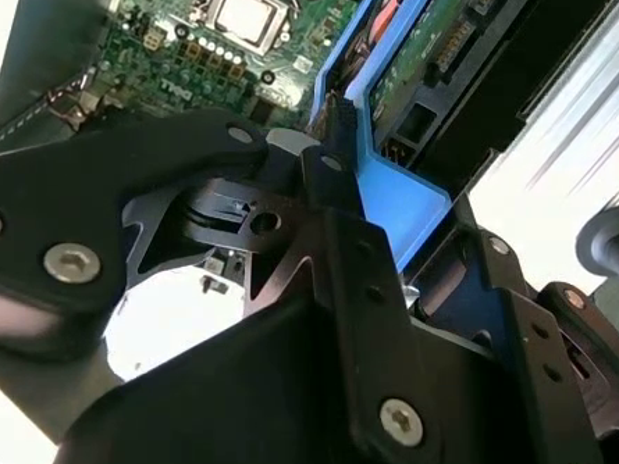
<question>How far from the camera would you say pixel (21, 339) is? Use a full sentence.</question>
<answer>Seen from the camera, pixel (21, 339) lies at a depth of 0.067 m.</answer>
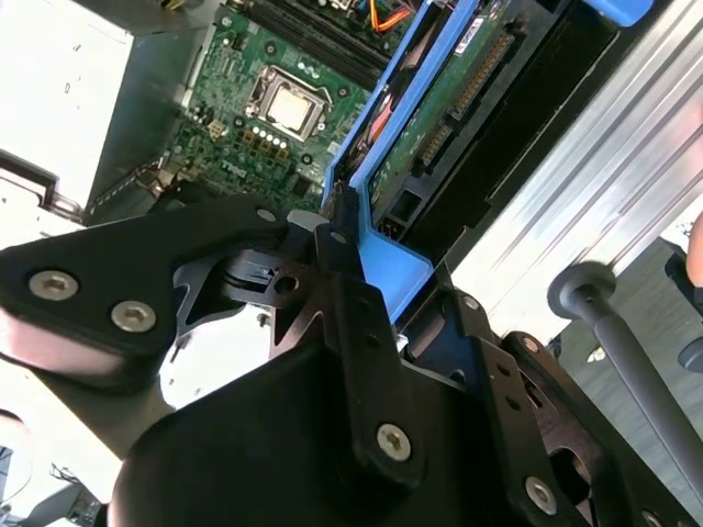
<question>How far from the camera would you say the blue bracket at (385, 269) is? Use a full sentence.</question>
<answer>Seen from the camera, the blue bracket at (385, 269) lies at a depth of 0.129 m.</answer>
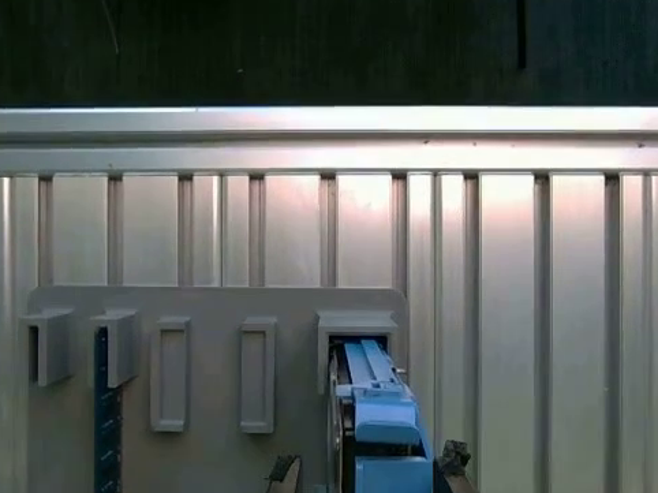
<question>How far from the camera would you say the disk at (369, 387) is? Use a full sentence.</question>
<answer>Seen from the camera, the disk at (369, 387) lies at a depth of 0.165 m.</answer>
